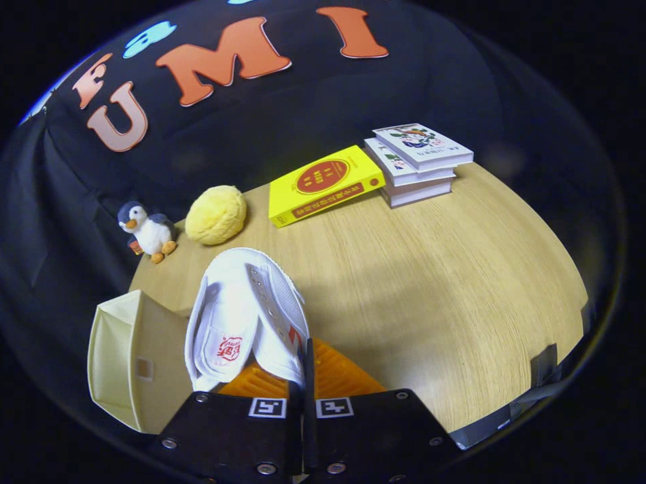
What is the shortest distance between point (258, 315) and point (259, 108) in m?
0.688

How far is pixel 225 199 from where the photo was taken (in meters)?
0.469

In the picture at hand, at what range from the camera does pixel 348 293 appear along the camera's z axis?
0.333 meters

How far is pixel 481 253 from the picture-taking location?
0.303m

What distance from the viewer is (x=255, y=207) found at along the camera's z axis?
1.848ft

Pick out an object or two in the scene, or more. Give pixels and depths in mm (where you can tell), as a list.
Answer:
- cream storage box [122,356]
- white canvas shoe [243,316]
- wooden table [442,281]: 299 mm

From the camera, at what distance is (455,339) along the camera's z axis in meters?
0.235

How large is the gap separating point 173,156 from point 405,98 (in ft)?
2.701

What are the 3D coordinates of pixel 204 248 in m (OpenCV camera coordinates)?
(-0.302, 0.016, 0.507)

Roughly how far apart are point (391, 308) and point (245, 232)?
0.377 meters

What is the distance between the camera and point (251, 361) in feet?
0.352

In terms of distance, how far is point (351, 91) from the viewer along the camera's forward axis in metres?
0.526

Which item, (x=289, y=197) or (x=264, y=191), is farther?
(x=264, y=191)

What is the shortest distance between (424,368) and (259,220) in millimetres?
482

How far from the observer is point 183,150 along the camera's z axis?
59.2cm

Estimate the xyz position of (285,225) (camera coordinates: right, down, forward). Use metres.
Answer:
(-0.081, -0.042, 0.477)

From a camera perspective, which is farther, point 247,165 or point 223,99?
point 247,165

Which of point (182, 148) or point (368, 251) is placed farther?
point (182, 148)
